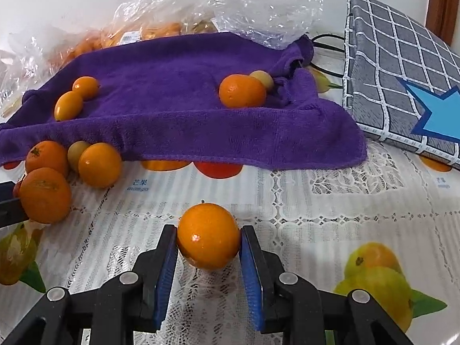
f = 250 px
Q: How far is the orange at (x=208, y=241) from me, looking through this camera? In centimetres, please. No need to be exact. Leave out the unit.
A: 10
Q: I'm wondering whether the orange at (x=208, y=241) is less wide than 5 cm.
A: yep
